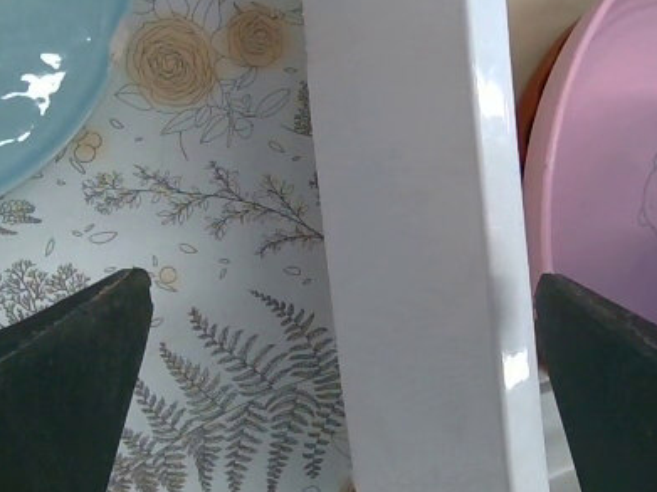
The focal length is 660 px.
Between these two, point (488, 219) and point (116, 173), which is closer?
point (488, 219)

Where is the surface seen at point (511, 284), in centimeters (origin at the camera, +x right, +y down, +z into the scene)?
(4.5, 0.9, 16.0)

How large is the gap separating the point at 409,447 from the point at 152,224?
0.466 ft

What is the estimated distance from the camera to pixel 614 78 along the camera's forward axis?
0.735 feet

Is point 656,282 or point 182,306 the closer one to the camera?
point 656,282

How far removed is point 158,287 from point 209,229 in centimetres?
3.4

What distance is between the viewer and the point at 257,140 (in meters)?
0.305

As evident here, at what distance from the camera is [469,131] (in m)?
0.157

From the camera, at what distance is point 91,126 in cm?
27.4

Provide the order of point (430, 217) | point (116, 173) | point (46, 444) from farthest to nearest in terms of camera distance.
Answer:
point (116, 173) > point (430, 217) > point (46, 444)

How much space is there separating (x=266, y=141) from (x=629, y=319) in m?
0.220

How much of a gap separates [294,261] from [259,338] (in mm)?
40

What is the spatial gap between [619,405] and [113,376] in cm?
9.2

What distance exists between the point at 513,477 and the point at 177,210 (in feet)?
0.603

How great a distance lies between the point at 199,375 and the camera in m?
0.301

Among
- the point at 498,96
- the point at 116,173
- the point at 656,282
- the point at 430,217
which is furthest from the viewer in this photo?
the point at 116,173

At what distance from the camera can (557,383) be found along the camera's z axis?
0.444ft

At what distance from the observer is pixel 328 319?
1.073 feet

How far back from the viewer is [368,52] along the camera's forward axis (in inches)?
8.49

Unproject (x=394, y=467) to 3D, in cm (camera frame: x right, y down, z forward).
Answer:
(2.5, 8.3, 25.1)

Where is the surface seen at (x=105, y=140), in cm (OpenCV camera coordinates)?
(-9.3, -4.4, 27.6)

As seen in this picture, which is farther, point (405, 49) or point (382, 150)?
point (382, 150)

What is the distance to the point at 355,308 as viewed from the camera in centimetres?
26.8
